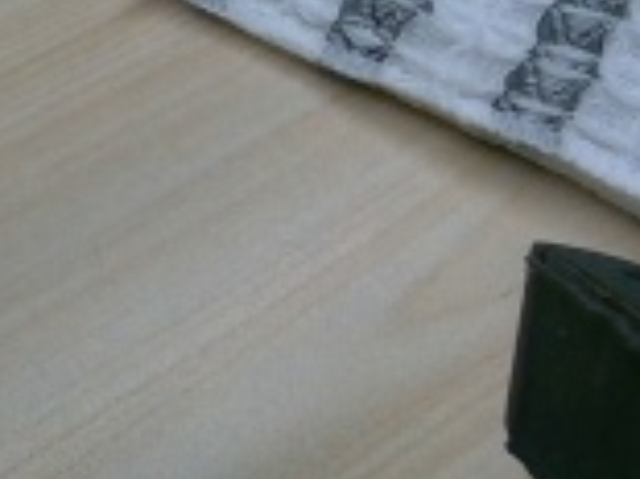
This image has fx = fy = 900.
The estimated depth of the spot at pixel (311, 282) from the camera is 0.15m.
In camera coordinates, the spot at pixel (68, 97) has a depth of 0.16m.
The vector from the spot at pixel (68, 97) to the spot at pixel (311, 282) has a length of 0.06m.
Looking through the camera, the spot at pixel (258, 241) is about 0.15m away.
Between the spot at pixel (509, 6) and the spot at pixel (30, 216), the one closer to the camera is the spot at pixel (30, 216).
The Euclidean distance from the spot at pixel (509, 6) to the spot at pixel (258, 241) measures 0.08m.
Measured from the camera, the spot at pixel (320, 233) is 0.16m away.
